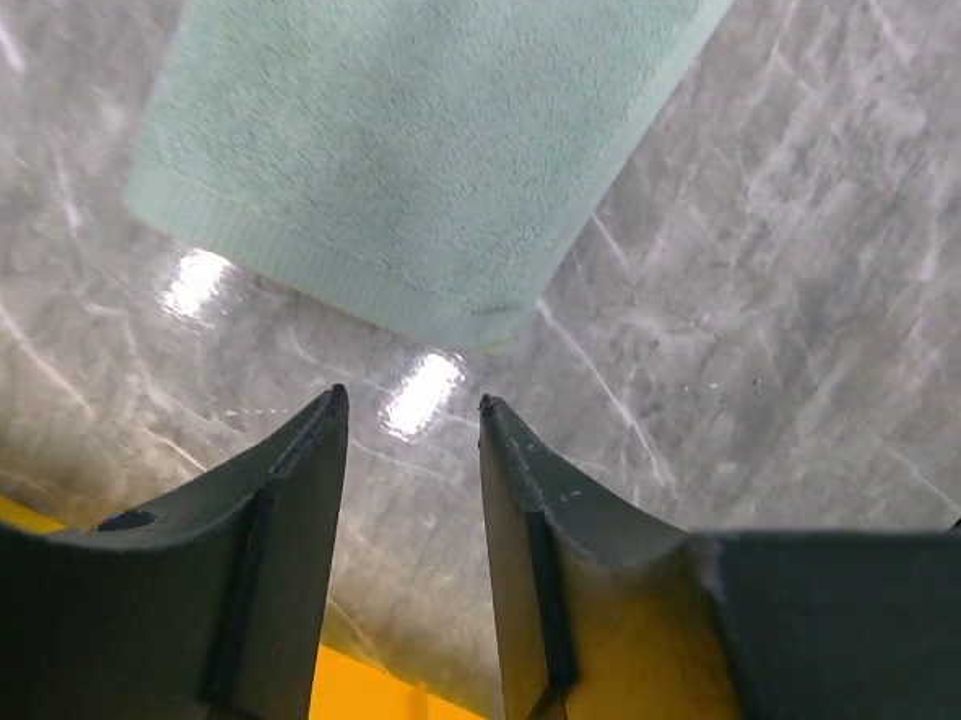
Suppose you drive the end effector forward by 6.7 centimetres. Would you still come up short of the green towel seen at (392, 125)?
Yep

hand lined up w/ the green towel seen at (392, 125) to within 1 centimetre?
Nope

